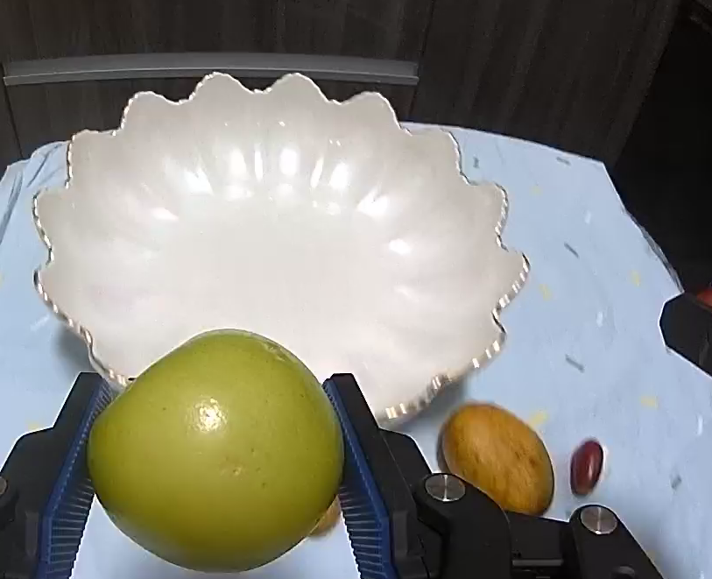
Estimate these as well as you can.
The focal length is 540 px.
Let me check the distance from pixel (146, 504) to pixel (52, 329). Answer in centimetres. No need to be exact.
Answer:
25 centimetres
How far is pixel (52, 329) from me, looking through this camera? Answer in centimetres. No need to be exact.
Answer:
28 centimetres
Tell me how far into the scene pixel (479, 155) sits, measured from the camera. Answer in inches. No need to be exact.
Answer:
19 inches
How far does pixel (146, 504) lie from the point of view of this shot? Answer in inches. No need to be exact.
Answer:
3 inches
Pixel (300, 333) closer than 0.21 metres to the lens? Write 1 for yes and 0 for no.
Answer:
0
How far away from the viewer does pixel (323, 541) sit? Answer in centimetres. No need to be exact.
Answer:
25 centimetres
